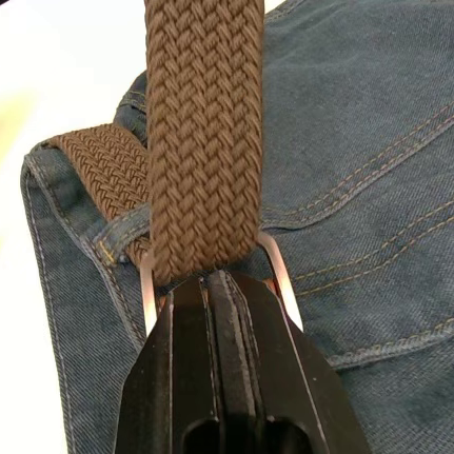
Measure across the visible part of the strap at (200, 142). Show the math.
True size ~ 2.3 cm
Opposite edges: (149, 142), (260, 142)
Size in the image = 260 - 149 = 111 px
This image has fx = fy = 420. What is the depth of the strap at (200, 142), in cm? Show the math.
Depth = focal length * true size / size in the image = 420 * 2.3 / 111 = 8.7 cm
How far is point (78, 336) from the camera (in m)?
0.140
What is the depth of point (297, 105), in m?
0.212
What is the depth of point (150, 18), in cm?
8.3
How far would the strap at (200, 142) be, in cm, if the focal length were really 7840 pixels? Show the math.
Depth = focal length * true size / size in the image = 7840 * 2.3 / 111 = 162.5 cm
